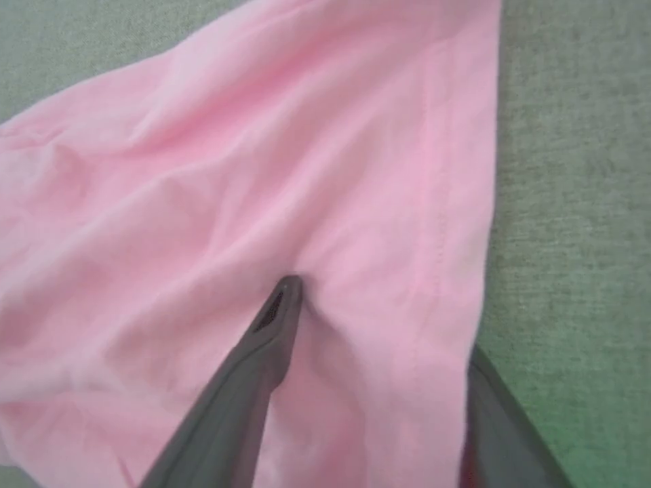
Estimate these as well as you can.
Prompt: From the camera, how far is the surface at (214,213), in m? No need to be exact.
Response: 0.13 meters

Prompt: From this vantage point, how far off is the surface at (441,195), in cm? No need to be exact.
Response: 10 centimeters

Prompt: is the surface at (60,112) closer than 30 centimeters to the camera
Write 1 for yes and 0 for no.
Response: 1

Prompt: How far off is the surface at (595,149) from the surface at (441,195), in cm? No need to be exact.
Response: 4 centimeters

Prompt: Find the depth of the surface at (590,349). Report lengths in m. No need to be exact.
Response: 0.07 meters

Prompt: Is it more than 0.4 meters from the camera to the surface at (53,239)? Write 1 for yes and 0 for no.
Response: 0

